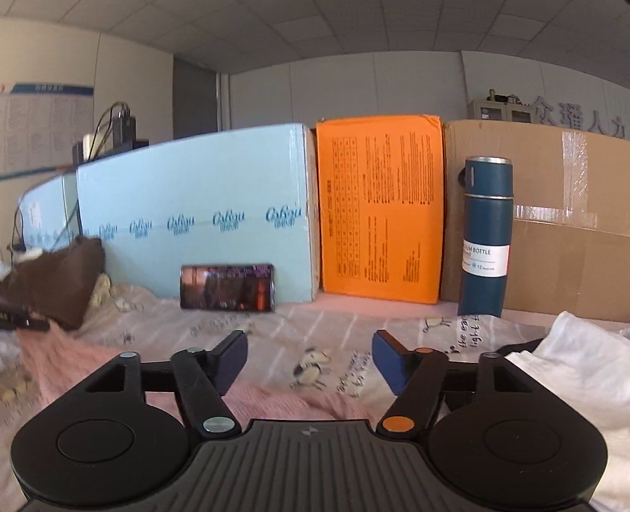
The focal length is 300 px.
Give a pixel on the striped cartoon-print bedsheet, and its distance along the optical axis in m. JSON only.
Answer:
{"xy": [338, 326], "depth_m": 0.385}

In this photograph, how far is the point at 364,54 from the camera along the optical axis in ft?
11.137

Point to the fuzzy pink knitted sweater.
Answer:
[277, 400]

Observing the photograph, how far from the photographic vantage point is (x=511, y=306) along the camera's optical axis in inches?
15.31

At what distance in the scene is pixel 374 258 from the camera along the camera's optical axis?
0.461m

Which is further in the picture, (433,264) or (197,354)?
(433,264)

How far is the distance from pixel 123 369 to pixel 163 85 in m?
3.717

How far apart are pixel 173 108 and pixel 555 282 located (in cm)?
375.9

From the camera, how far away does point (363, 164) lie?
0.432 m

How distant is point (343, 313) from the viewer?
0.418 m

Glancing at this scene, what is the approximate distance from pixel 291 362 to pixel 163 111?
3.503m

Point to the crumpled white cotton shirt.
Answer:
(584,379)

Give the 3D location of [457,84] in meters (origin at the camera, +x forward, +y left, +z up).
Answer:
(3.147, -1.837, 2.205)

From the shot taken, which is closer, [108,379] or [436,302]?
[108,379]

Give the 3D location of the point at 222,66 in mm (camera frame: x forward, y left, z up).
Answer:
(3474, 1261, 2620)

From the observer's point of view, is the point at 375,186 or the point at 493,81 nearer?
the point at 375,186

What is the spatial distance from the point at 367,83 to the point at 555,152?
3.842 meters

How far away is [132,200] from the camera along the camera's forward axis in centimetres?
45.1

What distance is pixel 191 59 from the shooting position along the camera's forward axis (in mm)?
3055

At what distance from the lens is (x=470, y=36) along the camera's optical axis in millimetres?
2510
